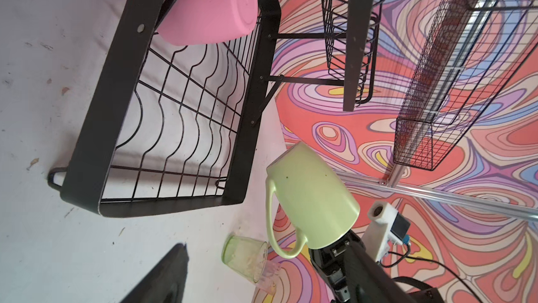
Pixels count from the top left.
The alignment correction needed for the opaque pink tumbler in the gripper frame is five centimetres left and nine centimetres up.
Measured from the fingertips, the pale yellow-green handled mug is sixteen centimetres away.
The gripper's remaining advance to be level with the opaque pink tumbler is eighteen centimetres.
